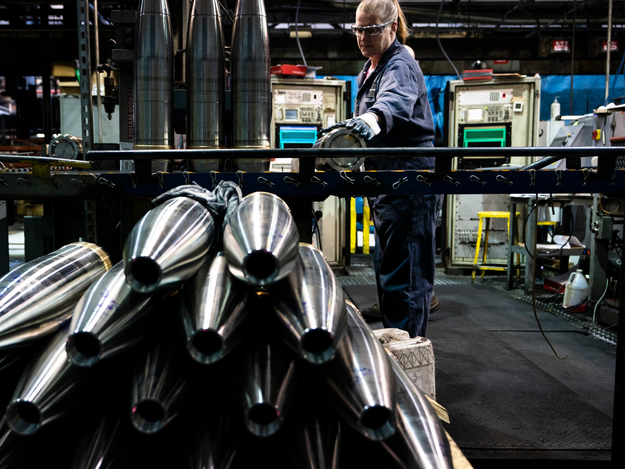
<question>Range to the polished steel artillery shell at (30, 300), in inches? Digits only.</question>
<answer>61.6</answer>
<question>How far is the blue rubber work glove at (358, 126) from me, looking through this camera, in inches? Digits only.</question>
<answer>85.7</answer>
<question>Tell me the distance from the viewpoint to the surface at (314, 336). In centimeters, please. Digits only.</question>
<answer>144.4</answer>
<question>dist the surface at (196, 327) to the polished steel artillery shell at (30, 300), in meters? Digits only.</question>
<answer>0.454</answer>
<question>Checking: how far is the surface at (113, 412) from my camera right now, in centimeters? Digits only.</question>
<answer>153.0</answer>
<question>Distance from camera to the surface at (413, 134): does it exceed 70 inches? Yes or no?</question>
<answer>Yes.</answer>
